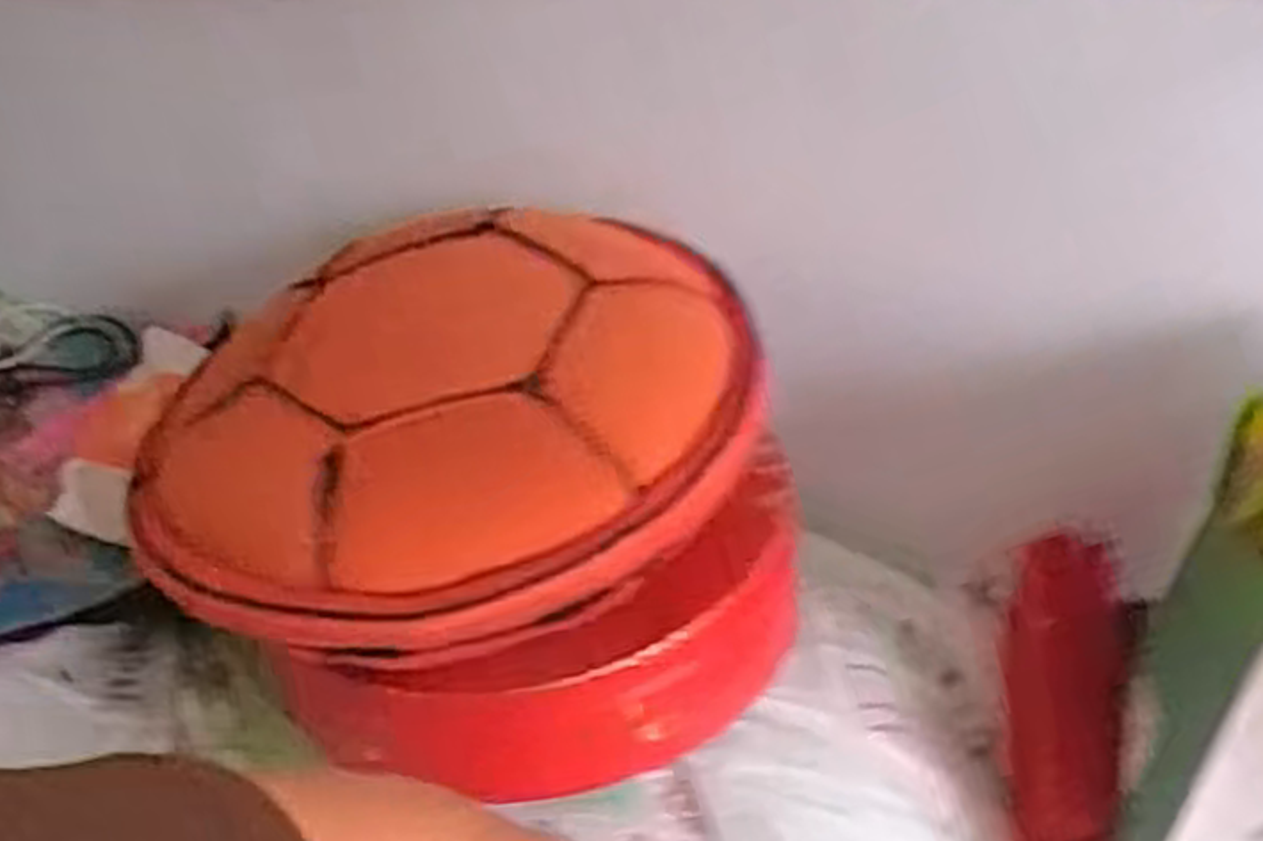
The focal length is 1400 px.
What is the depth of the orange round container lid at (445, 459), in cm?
65.4
